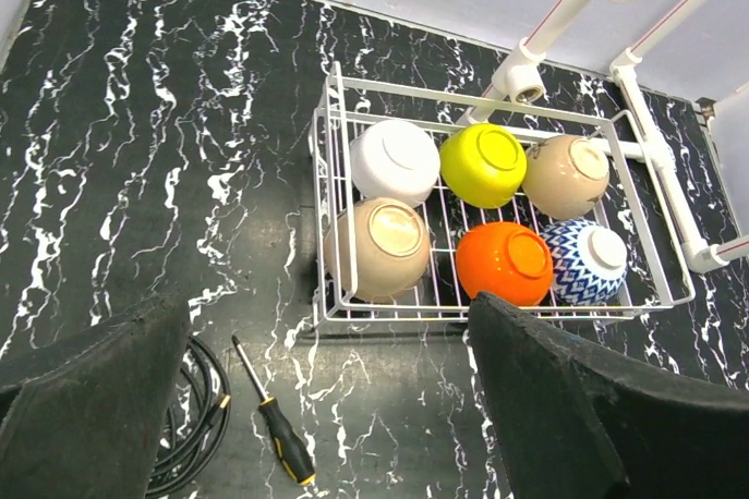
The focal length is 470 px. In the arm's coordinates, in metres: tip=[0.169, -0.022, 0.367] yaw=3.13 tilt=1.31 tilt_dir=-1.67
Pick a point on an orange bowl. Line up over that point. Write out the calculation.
Orange bowl: pixel (502, 253)
Going straight down, the gripper lands at: (226, 399)
Error right in the picture ≈ 0.270 m
Error up in the picture ≈ 0.151 m
Picture right, in the arm's axes = (cos(yaw), sin(yaw)) = (cos(3.13), sin(3.13)) = (-1.000, 0.012)
Picture up, in the arm's axes = (-sin(yaw), cos(yaw)) = (-0.012, -1.000)
Move = error right · picture right + error up · picture up = 0.270 · (-1.000, 0.012) + 0.151 · (-0.012, -1.000) = (-0.272, -0.148) m
Target = tip + move = (0.169, -0.022) + (-0.272, -0.148) = (-0.103, -0.170) m
Distance to move = √((-0.272)² + (-0.148)²) = 0.310 m
Lined up to begin with (within 0.02 m)? 0.310 ≥ 0.02, so no
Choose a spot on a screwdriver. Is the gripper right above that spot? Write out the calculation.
Screwdriver: pixel (287, 441)
Going straight down, the gripper lands at: (226, 399)
Error right in the picture ≈ 0.059 m
Error up in the picture ≈ -0.037 m
Picture right, in the arm's axes = (cos(yaw), sin(yaw)) = (cos(3.13), sin(3.13)) = (-1.000, 0.012)
Picture up, in the arm's axes = (-sin(yaw), cos(yaw)) = (-0.012, -1.000)
Move = error right · picture right + error up · picture up = 0.059 · (-1.000, 0.012) + (-0.037) · (-0.012, -1.000) = (-0.059, 0.038) m
Target = tip + move = (0.169, -0.022) + (-0.059, 0.038) = (0.110, 0.016) m
Distance to move = √((-0.059)² + 0.038²) = 0.070 m
Lined up (within 0.02 m)? 0.070 ≥ 0.02, so no
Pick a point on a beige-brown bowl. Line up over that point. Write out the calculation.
Beige-brown bowl: pixel (389, 229)
Going straight down, the gripper lands at: (226, 399)
Error right in the picture ≈ 0.135 m
Error up in the picture ≈ 0.156 m
Picture right, in the arm's axes = (cos(yaw), sin(yaw)) = (cos(3.13), sin(3.13)) = (-1.000, 0.012)
Picture up, in the arm's axes = (-sin(yaw), cos(yaw)) = (-0.012, -1.000)
Move = error right · picture right + error up · picture up = 0.135 · (-1.000, 0.012) + 0.156 · (-0.012, -1.000) = (-0.137, -0.154) m
Target = tip + move = (0.169, -0.022) + (-0.137, -0.154) = (0.032, -0.176) m
Distance to move = √((-0.137)² + (-0.154)²) = 0.206 m
Lined up to begin with (within 0.02 m)? 0.206 ≥ 0.02, so no
